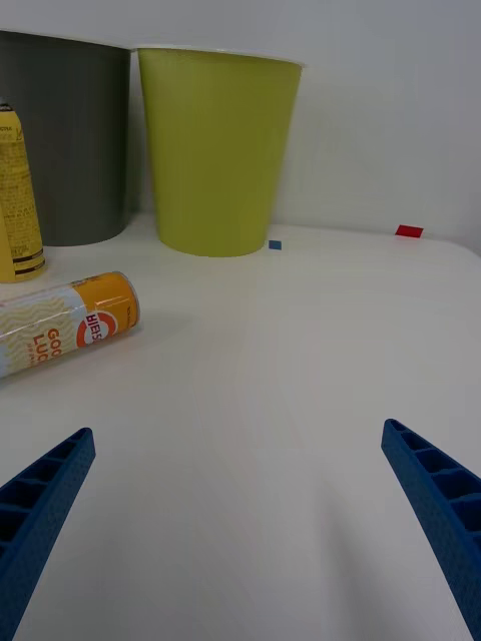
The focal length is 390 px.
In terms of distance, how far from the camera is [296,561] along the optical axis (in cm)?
19.5

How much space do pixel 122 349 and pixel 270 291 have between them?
186 millimetres

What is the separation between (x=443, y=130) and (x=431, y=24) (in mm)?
140

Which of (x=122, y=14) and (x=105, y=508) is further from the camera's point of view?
(x=122, y=14)

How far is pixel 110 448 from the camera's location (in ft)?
0.802

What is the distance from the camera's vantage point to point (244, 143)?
445mm

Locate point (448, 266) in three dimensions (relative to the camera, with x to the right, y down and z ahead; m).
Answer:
(0.307, -0.080, 0.573)

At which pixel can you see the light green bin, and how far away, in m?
(218, 150), 0.445 m

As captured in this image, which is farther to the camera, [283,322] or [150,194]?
[150,194]

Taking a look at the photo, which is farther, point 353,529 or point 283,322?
point 283,322

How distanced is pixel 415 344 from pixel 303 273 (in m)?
0.171

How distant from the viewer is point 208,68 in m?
0.394

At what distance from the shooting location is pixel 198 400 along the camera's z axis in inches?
11.36

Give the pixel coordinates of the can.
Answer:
[62, 323]

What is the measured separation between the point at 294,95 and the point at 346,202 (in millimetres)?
241

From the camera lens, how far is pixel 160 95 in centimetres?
43.0

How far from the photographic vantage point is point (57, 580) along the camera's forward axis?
178 mm

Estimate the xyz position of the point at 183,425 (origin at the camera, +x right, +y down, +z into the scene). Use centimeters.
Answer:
(-3.7, 7.0, 26.6)

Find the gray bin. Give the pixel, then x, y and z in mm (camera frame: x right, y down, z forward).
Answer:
(65,140), at (-195, -204, 439)

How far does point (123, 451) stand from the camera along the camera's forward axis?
0.797 feet
